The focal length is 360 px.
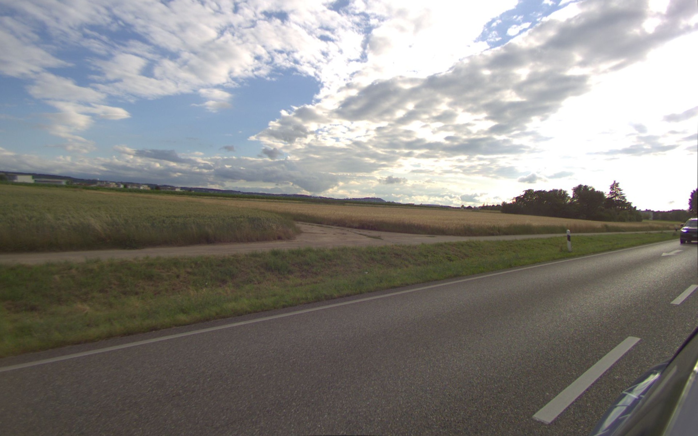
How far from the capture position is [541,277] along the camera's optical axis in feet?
29.6

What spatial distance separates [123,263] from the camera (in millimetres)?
8423

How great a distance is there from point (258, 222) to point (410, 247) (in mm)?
7553

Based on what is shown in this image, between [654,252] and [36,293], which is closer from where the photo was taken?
[36,293]

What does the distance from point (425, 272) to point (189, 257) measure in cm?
614

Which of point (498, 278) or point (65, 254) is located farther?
point (65, 254)

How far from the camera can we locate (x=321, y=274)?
406 inches

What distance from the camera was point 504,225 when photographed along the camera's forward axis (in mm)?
29534

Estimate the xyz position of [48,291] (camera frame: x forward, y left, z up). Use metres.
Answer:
(6.87, 5.63, -1.42)

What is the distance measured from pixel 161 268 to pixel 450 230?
19905 mm

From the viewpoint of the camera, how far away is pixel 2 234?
9863 millimetres

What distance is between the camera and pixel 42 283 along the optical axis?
22.9 ft

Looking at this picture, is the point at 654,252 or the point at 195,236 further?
the point at 654,252

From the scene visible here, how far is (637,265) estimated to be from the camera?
11415 millimetres

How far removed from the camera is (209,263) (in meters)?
9.38

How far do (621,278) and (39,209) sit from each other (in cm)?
1944

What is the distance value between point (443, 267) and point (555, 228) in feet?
99.4

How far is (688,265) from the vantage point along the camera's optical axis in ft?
38.5

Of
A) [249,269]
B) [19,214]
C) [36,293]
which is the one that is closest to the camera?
[36,293]

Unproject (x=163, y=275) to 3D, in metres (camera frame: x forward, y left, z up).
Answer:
(8.33, 4.18, -1.38)

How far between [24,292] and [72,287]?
72 centimetres

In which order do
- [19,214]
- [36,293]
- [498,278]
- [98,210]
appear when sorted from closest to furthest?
[36,293] → [498,278] → [19,214] → [98,210]

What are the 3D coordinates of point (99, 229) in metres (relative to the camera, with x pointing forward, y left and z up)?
(11.29, 7.67, -0.46)
